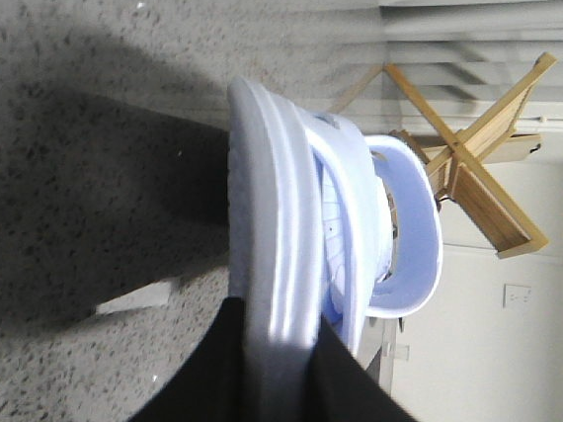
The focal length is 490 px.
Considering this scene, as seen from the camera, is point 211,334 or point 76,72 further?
point 76,72

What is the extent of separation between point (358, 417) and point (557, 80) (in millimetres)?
1170

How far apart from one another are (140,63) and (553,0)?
0.78 meters

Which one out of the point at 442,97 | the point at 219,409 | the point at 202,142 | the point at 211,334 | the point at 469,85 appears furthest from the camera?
the point at 442,97

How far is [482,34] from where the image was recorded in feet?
2.96

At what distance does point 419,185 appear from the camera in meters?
0.24

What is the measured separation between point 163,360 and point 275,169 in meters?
0.16

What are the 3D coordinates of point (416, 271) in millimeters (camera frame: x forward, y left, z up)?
(239, -65, -29)

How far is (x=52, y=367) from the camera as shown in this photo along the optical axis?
6.22 inches

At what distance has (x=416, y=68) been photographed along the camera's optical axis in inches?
42.96

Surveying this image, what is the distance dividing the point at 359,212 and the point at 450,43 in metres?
0.94

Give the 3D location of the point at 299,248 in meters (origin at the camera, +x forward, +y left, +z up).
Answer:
(0.094, -0.004, -0.007)

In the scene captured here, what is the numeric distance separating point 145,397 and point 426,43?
942mm

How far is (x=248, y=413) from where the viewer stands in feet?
0.29

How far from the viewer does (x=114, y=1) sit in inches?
6.62

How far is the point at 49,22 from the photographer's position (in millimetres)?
142

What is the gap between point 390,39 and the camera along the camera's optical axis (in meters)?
0.96

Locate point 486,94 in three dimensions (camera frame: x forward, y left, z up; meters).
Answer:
(1.172, -0.488, 0.278)

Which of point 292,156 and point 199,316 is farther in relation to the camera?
point 199,316

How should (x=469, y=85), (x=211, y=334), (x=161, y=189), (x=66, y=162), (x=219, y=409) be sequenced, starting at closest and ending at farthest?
(x=219, y=409)
(x=211, y=334)
(x=66, y=162)
(x=161, y=189)
(x=469, y=85)

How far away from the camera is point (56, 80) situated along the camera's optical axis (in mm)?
147

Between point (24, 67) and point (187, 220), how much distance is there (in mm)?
112

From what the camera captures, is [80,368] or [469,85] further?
[469,85]
